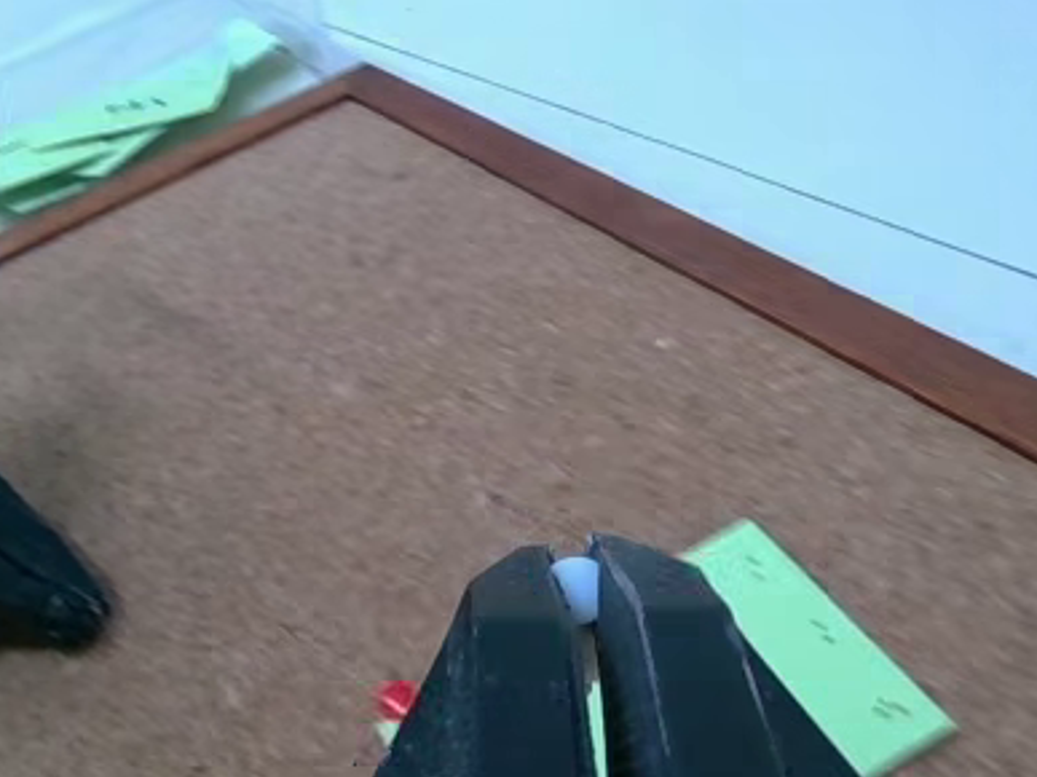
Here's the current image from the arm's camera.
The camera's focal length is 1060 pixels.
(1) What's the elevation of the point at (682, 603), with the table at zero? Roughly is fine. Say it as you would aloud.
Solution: four inches
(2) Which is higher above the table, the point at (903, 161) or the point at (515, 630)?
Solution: the point at (515, 630)
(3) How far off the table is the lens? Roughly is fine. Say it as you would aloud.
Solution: six inches
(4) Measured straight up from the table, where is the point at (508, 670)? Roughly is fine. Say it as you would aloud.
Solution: four inches
